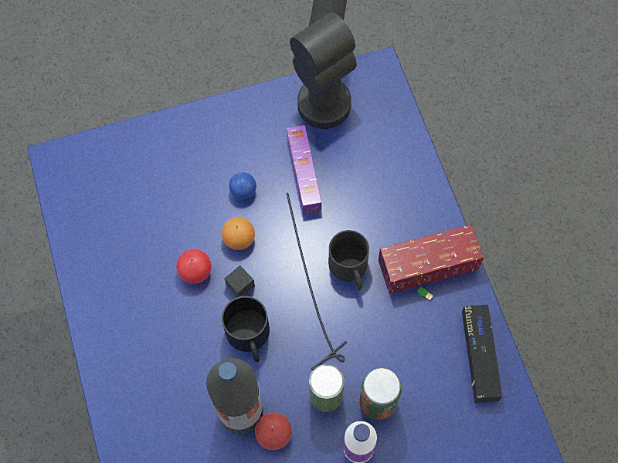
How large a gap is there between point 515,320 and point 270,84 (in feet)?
3.537

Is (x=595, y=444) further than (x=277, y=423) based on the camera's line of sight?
Yes

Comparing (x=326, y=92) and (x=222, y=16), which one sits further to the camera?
(x=222, y=16)

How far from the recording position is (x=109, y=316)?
2.035 m

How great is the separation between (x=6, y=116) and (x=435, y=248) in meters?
1.683

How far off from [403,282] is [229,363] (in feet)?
1.583

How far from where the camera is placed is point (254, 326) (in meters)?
2.020

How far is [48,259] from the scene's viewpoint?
2929 mm

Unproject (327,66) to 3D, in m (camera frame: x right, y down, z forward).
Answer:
(0.038, -0.331, 1.994)

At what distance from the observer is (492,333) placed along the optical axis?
197.4cm

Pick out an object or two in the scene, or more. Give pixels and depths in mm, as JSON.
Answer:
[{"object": "mug", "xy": [246, 324], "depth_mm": 2022}, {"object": "ball", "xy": [242, 185], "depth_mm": 2086}]

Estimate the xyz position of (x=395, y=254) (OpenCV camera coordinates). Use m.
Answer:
(0.176, 0.046, 2.009)

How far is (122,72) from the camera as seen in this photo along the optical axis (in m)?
3.178

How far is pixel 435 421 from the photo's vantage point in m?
1.945

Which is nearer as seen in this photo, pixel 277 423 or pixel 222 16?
pixel 277 423

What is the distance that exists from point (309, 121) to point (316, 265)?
0.332 meters

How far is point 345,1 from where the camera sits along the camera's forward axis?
209.8 cm

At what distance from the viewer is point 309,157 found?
2120 millimetres
